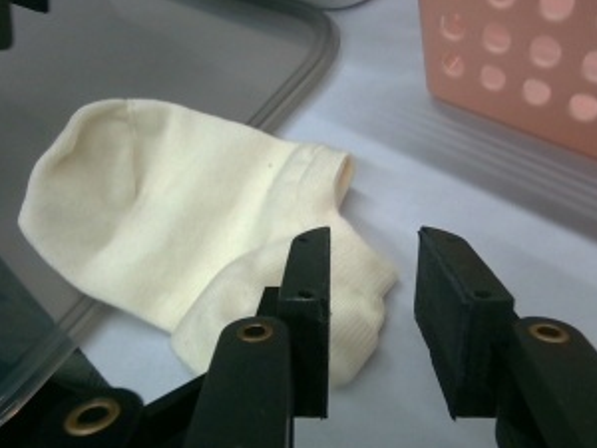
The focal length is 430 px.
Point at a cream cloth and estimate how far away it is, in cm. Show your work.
Pixel: (172, 198)
Edges: (25, 193), (384, 293)
Span in the image = √((384 - 25)² + (293 - 193)²) = 373 px
Physical span ≈ 12.5 cm
Depth = focal length × physical span / span in the image = 430 × 12.5 / 373 = 14.4 cm
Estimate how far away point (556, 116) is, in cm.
13.8
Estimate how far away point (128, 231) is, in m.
0.155
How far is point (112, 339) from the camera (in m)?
0.150
